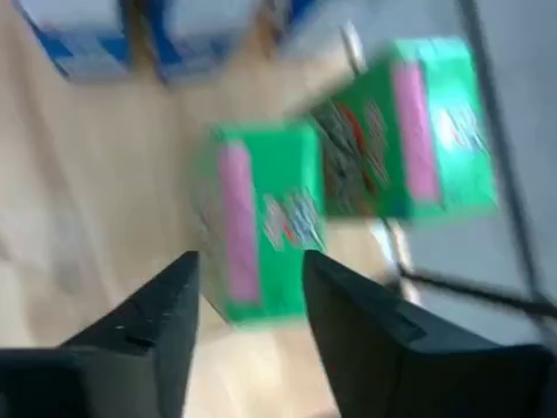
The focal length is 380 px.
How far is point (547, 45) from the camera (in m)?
1.414
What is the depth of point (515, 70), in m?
1.385
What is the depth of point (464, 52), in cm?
15.8
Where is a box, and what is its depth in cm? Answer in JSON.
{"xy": [400, 122], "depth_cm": 15.1}
